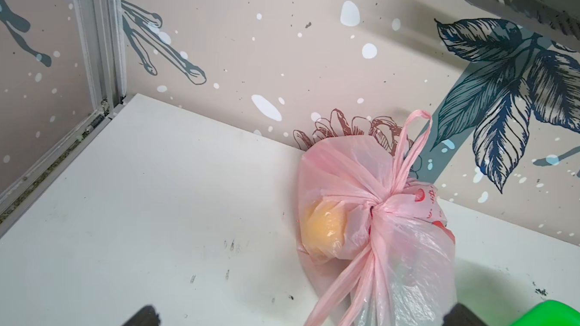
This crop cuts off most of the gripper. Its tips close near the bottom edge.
- Camera distance of the knot?
- Looks like 36.7 cm.
- State whether the knot appears left or right of the gripper.
- Right!
